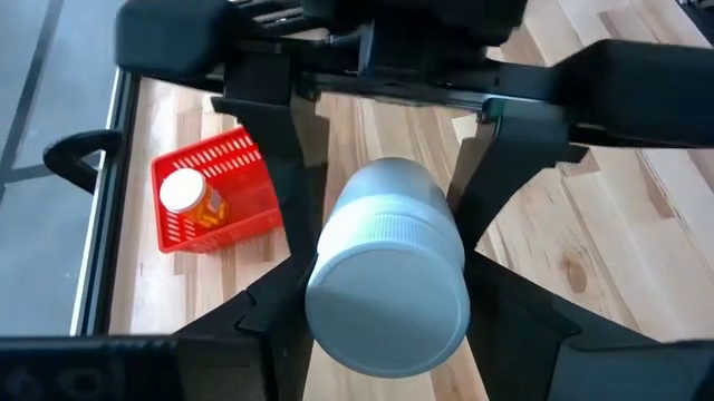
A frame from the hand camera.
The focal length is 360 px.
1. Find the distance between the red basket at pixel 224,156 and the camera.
40.9 cm.
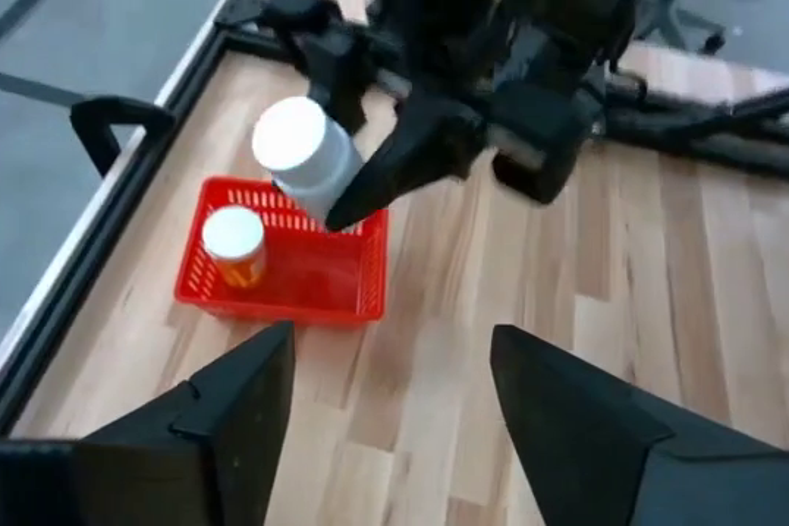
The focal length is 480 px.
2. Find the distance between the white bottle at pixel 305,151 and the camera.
19.8 cm.
